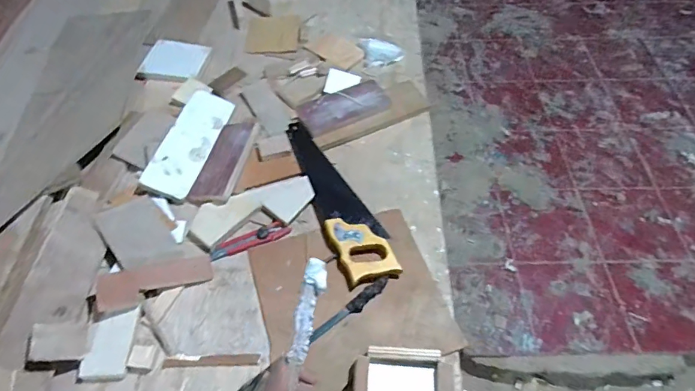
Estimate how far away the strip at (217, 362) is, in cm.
71.7
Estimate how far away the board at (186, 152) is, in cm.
94.9
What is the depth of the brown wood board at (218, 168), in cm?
92.1
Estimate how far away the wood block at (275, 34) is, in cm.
120.9
